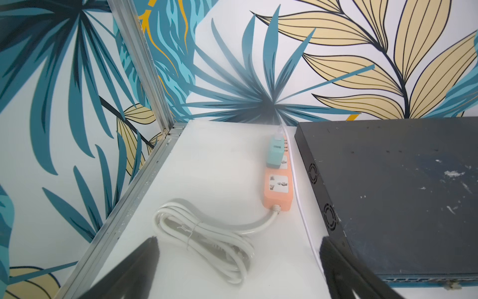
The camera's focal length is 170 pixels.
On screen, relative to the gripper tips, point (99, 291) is lower.
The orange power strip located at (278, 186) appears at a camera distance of 29.2cm.
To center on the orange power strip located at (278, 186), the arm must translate right.
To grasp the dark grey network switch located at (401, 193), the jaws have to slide right.
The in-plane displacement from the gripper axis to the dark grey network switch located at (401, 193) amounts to 25.4cm to the right and 8.8cm down.
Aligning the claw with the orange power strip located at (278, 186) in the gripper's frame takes 6.9cm to the right and 9.9cm down.
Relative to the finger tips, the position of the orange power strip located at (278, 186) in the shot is higher.
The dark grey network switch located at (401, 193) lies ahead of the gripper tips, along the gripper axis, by 14.0cm.
